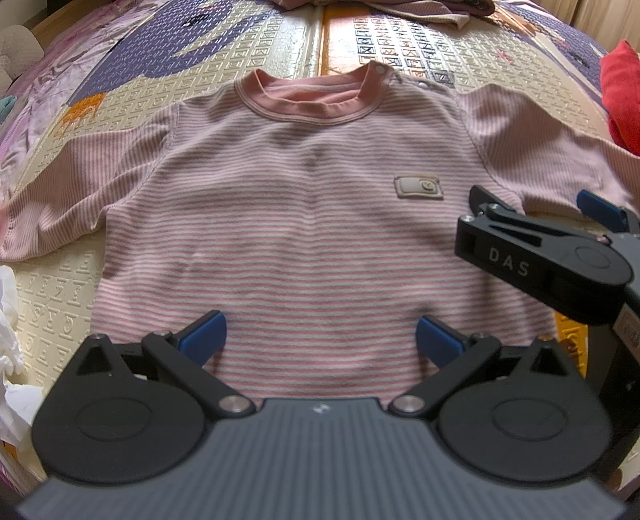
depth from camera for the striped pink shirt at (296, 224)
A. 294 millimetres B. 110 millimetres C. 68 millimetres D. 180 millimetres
D

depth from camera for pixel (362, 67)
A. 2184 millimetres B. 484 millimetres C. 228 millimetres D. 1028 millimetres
C

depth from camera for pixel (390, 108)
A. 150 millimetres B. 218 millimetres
B

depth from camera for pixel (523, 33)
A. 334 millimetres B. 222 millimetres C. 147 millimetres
A

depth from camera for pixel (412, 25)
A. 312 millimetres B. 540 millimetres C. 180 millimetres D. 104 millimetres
A

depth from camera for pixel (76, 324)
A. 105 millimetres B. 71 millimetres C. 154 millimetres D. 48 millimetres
C

